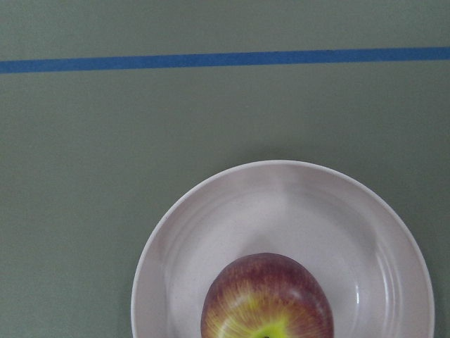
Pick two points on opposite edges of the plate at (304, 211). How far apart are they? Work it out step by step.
Actual span: about 18.3 cm
Edge pixels: (144, 248), (418, 248)
Span in pixels = 418 - 144 = 274 px
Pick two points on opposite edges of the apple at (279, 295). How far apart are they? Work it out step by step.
Actual span: about 6.6 cm
Edge pixels: (207, 295), (324, 295)
Span in pixels = 324 - 207 = 117 px
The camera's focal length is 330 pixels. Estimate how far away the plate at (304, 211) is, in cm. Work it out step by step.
Distance = focal length * actual span / span in pixels = 330 * 18.3 / 274 = 22.0 cm
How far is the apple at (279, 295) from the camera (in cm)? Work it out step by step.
Distance = focal length * actual span / span in pixels = 330 * 6.6 / 117 = 18.6 cm
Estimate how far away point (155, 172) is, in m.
0.252
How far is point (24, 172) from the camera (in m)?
0.258
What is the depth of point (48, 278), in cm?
25.4
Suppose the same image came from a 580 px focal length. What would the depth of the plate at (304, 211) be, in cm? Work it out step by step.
Distance = focal length * actual span / span in pixels = 580 * 18.3 / 274 = 38.7 cm
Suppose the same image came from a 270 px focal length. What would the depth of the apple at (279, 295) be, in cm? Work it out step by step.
Distance = focal length * actual span / span in pixels = 270 * 6.6 / 117 = 15.2 cm
